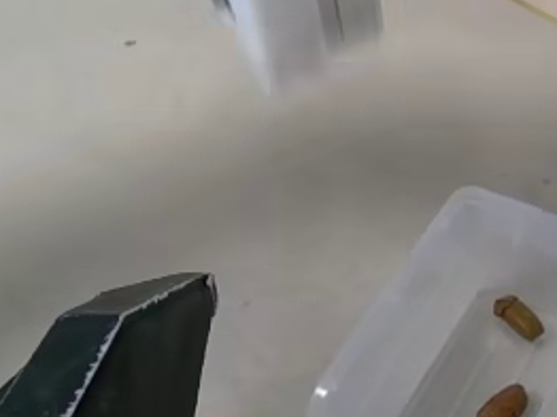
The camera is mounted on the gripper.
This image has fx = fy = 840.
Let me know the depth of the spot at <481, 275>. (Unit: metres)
0.287 metres

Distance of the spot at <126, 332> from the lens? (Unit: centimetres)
7.8 centimetres

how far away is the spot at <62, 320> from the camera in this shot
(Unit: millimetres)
80 millimetres

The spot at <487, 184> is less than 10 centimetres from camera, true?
no

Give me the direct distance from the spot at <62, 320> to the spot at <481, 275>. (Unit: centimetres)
22.7 centimetres

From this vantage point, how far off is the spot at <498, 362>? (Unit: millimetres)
267 millimetres

